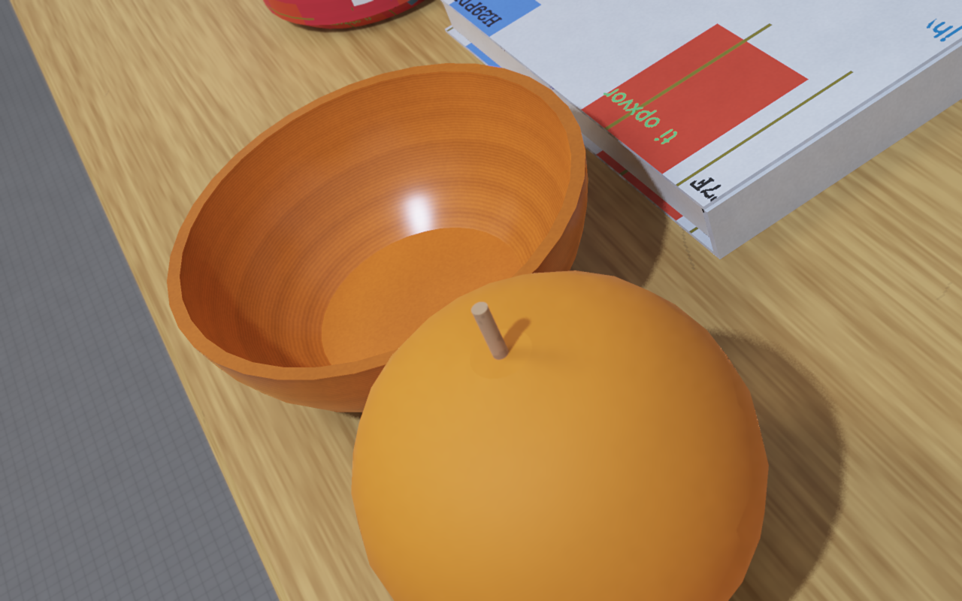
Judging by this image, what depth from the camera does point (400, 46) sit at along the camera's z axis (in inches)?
14.85

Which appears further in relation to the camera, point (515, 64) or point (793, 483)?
point (515, 64)

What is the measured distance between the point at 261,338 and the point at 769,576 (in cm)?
12.4

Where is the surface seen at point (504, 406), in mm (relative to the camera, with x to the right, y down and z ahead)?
(3, 15, 186)

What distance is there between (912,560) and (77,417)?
163.5 centimetres

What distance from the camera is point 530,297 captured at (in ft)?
0.658

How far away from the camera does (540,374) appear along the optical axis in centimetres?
18.8

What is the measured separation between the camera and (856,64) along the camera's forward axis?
284 millimetres

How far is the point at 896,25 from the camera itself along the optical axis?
11.36 inches

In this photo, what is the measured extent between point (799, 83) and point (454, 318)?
122 mm

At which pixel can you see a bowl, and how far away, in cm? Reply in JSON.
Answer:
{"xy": [374, 224], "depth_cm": 31.2}

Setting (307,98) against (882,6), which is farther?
(307,98)

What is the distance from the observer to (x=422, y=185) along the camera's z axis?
0.311 meters

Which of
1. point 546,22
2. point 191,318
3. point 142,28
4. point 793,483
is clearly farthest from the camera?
point 142,28

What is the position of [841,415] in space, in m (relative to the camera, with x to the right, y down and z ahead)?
(0.068, 0.021, 0.242)

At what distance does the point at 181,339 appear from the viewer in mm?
318

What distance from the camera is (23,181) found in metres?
2.187

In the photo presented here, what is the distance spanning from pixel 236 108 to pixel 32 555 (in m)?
1.340
